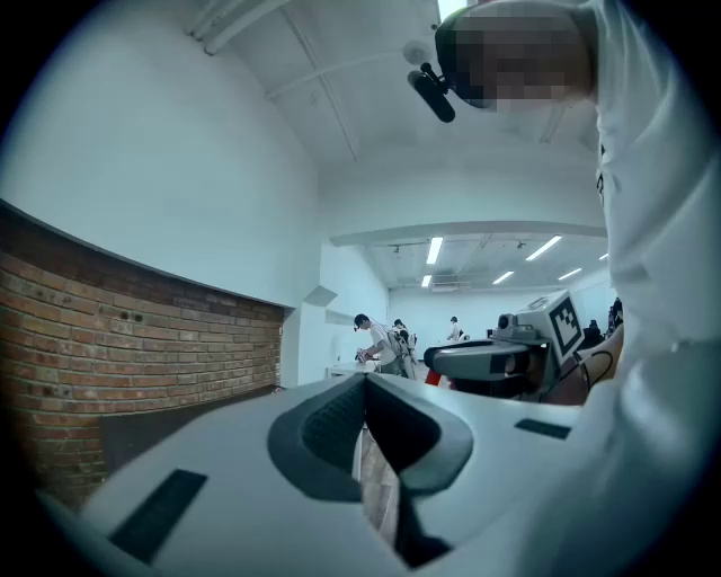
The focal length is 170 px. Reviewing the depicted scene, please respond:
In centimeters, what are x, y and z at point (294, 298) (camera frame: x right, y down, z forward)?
(-57.6, 7.6, 141.0)

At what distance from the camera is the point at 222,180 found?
2.400 feet

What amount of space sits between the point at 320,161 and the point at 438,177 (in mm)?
1377

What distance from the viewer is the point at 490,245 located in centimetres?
339.4

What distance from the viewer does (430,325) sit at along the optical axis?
5.18 m

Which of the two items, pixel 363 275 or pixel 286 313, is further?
pixel 363 275

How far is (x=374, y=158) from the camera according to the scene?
1720 millimetres

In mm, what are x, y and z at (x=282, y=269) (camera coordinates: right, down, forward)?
(-628, -154, 1274)

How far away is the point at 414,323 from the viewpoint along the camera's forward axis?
5.30m

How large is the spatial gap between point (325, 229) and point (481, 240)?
3494 mm

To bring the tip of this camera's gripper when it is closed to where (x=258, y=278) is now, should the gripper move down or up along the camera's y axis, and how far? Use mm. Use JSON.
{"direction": "up", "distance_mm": 123}

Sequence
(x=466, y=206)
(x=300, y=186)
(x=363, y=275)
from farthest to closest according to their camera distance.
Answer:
(x=363, y=275)
(x=300, y=186)
(x=466, y=206)

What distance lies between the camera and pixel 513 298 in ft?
15.41

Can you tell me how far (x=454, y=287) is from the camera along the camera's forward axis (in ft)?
16.70

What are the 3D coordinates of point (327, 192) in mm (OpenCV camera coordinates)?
(-391, -1119, 1781)

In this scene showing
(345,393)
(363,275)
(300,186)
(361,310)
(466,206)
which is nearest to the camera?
(345,393)

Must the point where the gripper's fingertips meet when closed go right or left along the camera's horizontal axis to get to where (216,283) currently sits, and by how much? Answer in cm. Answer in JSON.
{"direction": "left", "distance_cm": 78.3}

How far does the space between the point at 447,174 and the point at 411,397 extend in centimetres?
200.1

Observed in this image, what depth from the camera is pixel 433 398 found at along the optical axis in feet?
0.23

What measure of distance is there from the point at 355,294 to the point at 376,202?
1634 millimetres

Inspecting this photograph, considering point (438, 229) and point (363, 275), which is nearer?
point (438, 229)

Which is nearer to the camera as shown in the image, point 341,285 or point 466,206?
point 466,206

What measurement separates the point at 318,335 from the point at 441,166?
2162 millimetres

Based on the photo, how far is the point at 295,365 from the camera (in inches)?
51.03

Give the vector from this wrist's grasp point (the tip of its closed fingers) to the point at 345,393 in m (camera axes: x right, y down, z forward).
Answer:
(-0.017, 0.004, -0.025)

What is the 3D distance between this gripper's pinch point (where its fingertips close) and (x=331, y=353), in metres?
2.37

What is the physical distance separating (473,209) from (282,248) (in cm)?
168.1
